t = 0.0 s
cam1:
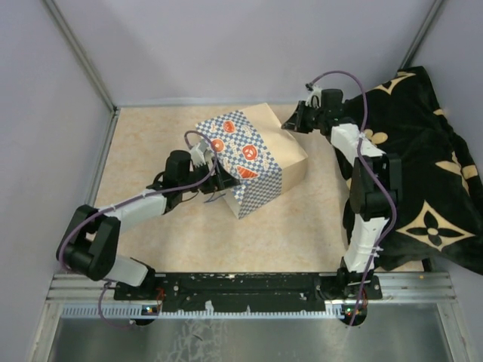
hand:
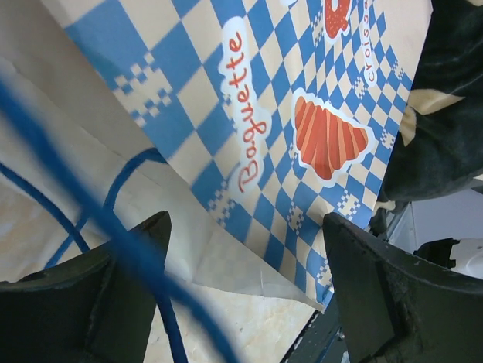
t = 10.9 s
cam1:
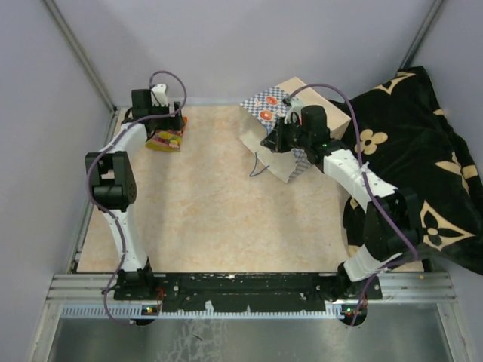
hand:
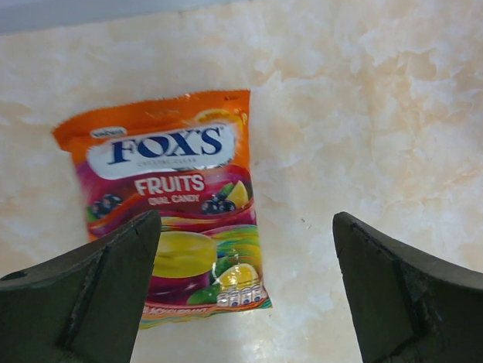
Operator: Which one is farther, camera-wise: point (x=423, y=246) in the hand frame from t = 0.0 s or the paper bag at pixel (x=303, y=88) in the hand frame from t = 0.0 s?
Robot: Point (x=423, y=246) in the hand frame from t = 0.0 s.
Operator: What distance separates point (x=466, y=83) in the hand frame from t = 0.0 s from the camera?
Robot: Around 16.0 inches.
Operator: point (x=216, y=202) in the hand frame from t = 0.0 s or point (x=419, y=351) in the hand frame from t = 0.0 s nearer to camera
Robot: Point (x=419, y=351) in the hand frame from t = 0.0 s.
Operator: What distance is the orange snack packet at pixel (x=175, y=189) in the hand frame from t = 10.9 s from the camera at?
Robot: Around 7.9 inches.
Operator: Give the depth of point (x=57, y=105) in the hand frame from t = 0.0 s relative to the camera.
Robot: Around 7.2 inches.
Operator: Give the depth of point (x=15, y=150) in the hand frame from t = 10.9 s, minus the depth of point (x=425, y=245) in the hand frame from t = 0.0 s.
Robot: -9.7 inches.
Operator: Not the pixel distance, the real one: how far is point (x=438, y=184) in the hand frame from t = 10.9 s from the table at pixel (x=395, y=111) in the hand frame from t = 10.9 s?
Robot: Around 2.8 inches.
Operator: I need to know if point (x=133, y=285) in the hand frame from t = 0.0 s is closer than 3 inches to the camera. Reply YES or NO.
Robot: NO.
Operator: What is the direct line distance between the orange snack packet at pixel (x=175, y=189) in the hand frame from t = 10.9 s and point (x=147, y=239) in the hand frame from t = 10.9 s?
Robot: Around 2.8 inches.
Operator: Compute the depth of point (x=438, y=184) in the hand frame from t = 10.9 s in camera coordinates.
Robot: Around 10.0 inches.
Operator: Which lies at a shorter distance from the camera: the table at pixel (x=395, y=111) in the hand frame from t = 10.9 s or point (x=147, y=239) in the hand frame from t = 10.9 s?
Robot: Point (x=147, y=239) in the hand frame from t = 10.9 s.
